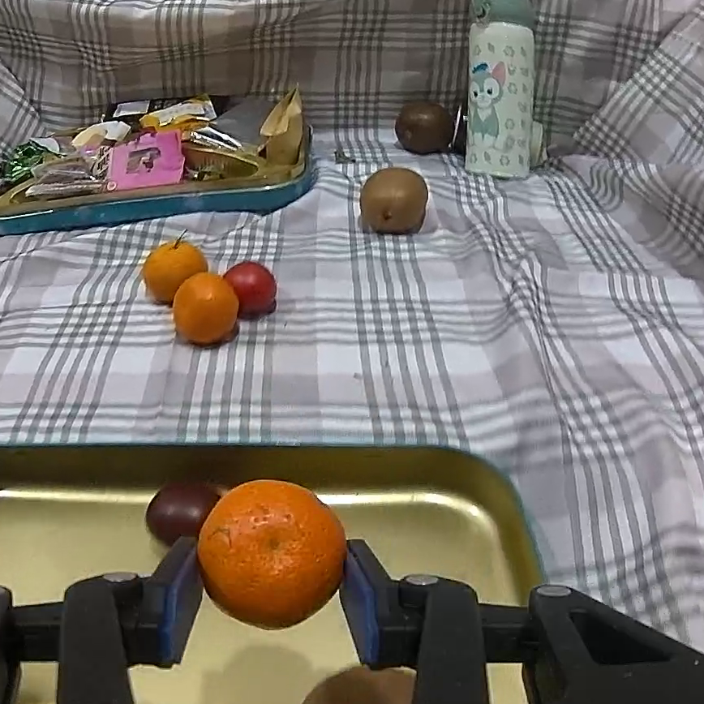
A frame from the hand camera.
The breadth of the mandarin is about three centimetres.
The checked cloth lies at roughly thirty-one centimetres from the camera.
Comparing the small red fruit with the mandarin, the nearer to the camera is the mandarin.
